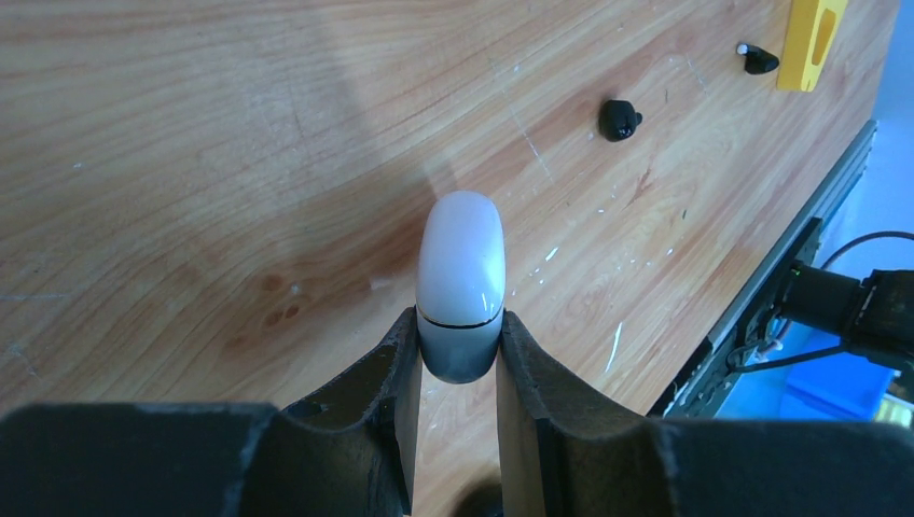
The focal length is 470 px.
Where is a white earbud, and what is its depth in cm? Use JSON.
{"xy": [461, 253], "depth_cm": 11.1}
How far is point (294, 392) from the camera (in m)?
0.145
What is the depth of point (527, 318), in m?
0.215
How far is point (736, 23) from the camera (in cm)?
26.3
